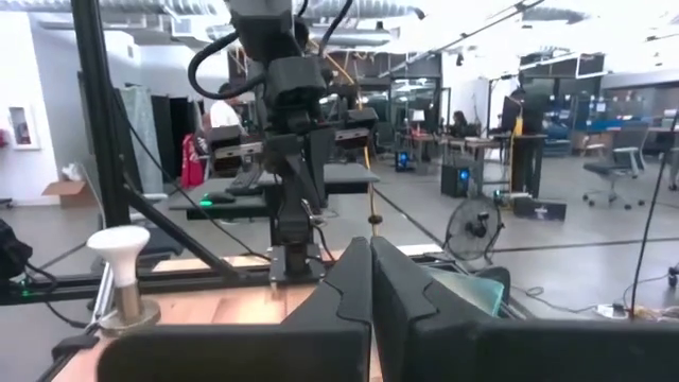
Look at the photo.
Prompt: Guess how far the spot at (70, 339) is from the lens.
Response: Its depth is about 22.4 in.

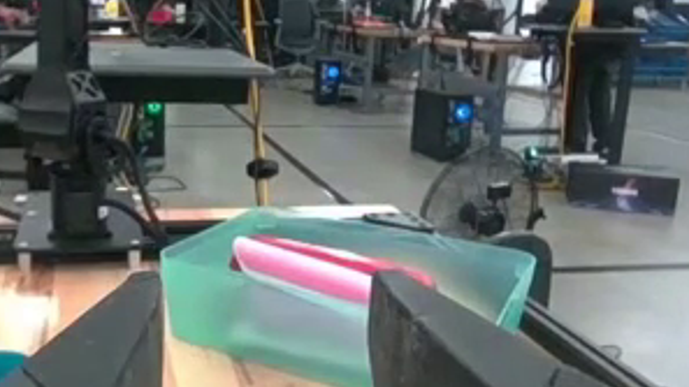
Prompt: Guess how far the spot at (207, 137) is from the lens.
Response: Its depth is about 193.3 in.

